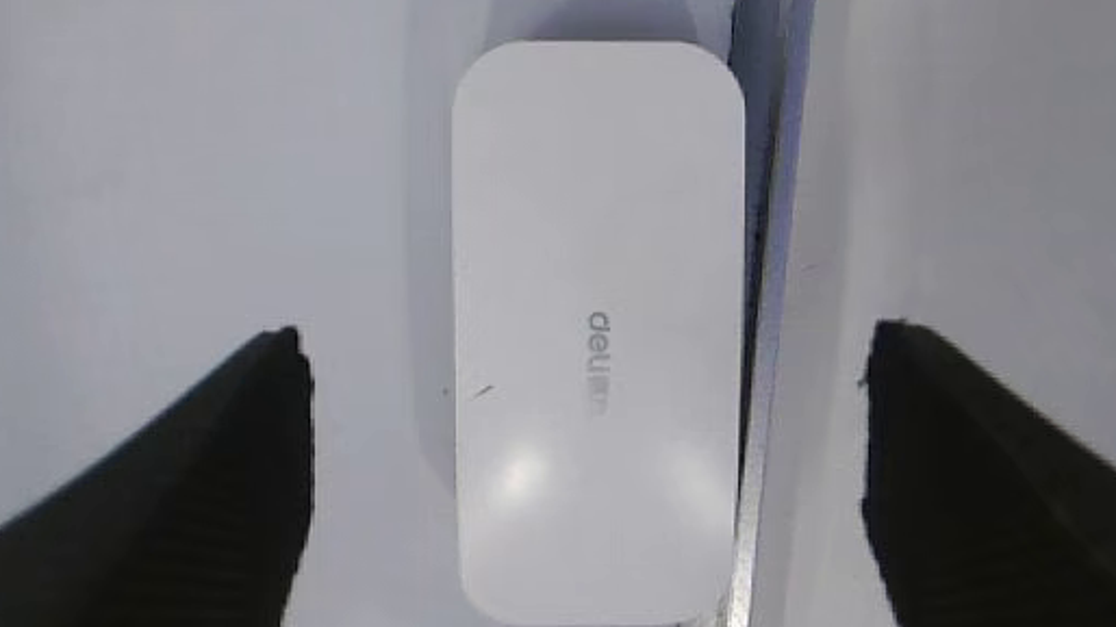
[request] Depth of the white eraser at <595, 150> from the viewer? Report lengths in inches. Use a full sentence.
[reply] The range from the camera to the white eraser at <595, 150> is 8.8 inches.
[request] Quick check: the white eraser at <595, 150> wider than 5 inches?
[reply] no
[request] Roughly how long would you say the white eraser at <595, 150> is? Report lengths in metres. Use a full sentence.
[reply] The maximum extent of the white eraser at <595, 150> is roughly 0.135 metres.
